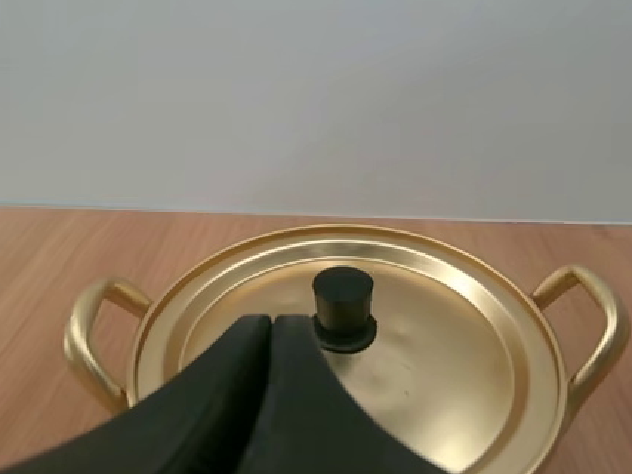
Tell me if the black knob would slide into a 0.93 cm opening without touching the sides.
nope

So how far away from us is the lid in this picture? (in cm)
I'd say 21.7 cm.

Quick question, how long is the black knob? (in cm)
I make the black knob about 3.2 cm.

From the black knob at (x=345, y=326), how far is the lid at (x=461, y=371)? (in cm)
They're about 4.7 cm apart.

